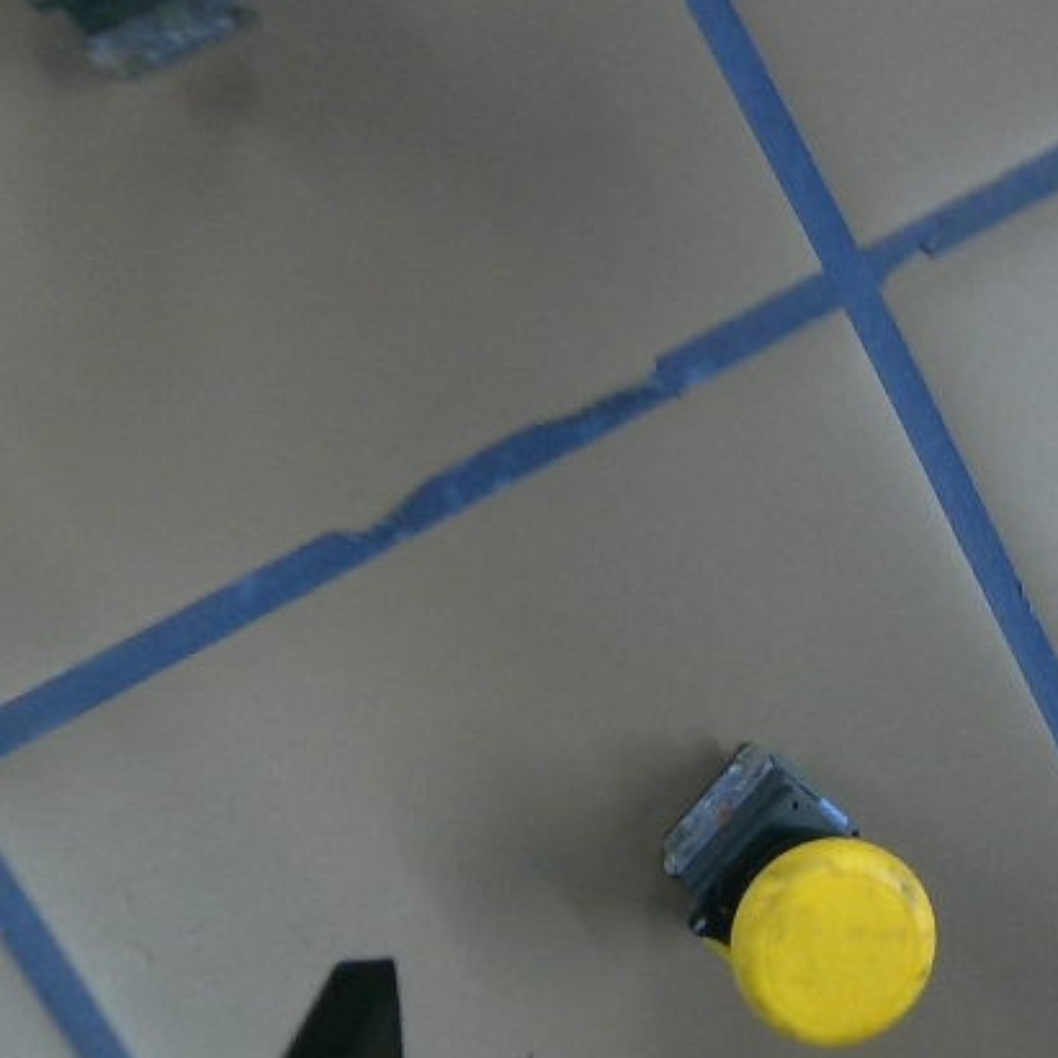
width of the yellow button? 38 mm
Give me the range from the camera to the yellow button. 219 mm
